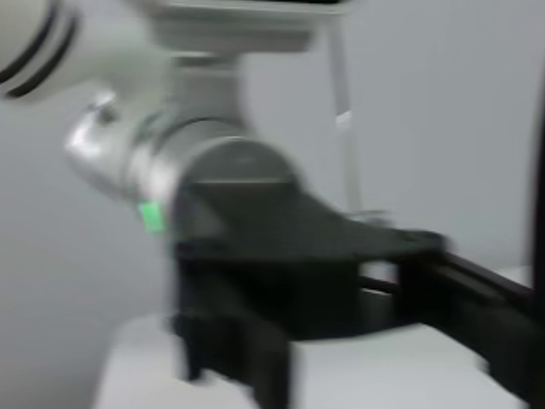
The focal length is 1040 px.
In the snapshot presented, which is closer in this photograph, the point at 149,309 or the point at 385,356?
the point at 385,356

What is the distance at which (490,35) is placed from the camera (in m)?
0.854

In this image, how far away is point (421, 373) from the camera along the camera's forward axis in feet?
2.310

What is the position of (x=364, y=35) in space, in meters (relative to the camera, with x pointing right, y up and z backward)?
(0.075, 0.138, -0.845)

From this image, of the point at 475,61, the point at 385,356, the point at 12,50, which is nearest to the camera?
the point at 12,50

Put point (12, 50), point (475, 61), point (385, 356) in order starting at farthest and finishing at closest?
1. point (475, 61)
2. point (385, 356)
3. point (12, 50)

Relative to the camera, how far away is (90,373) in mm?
883

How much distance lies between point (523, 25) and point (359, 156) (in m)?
0.175

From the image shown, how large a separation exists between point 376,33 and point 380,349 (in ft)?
0.855

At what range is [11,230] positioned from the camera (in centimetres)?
85.3

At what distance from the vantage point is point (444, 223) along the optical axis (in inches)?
34.72

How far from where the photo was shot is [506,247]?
2.924 feet

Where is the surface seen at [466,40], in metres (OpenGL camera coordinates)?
(0.161, 0.136, -0.853)

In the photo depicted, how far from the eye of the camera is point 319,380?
712 millimetres

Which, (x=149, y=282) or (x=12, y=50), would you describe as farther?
(x=149, y=282)

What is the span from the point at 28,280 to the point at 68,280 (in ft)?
0.102

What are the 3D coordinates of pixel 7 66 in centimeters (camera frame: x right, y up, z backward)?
(-11.8, 6.2, -47.1)

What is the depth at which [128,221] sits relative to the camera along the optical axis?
2.820ft

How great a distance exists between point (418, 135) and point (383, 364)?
0.734 ft

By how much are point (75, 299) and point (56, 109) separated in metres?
0.157

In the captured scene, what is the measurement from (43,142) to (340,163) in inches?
9.44

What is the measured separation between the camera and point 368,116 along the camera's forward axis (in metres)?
0.859

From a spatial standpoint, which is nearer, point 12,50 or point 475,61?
point 12,50
